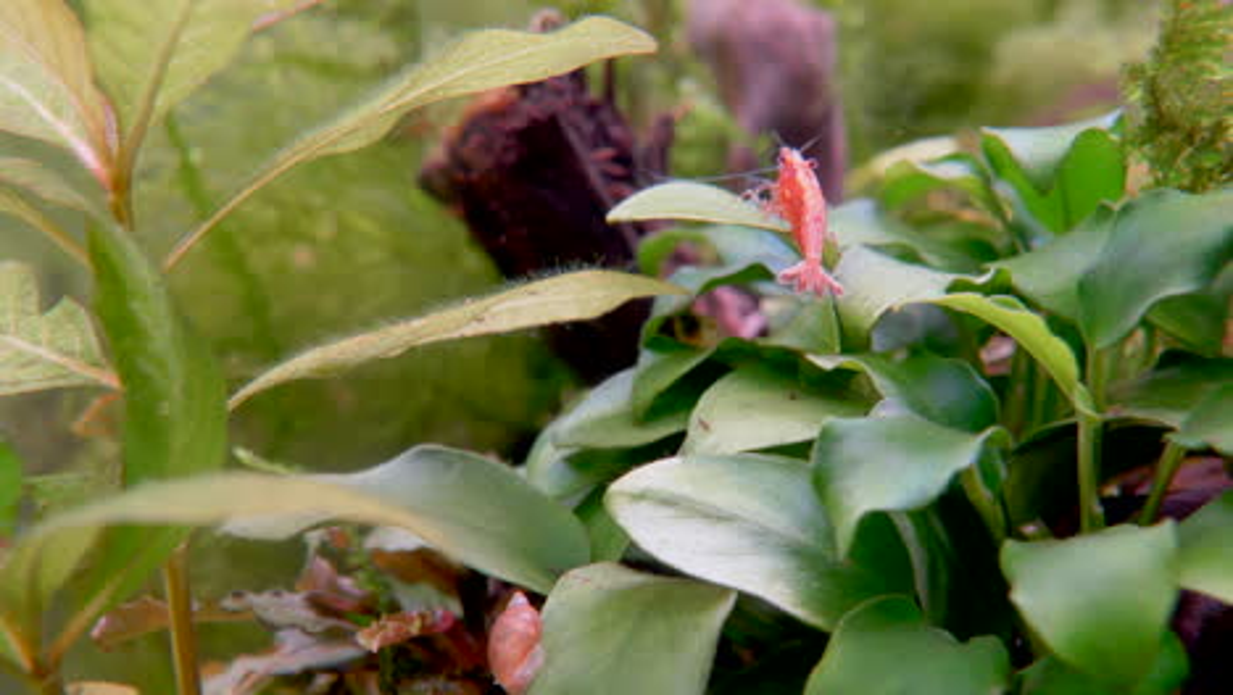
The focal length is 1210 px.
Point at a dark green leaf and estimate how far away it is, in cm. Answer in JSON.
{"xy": [754, 533], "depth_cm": 13.0}
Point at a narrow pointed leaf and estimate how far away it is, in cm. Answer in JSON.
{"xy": [441, 85], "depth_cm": 14.5}
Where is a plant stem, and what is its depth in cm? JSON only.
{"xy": [1163, 483], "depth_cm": 14.2}
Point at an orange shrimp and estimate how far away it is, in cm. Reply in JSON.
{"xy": [804, 222], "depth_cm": 16.1}
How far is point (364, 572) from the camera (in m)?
0.172
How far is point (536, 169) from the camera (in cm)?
22.3
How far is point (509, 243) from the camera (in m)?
0.229
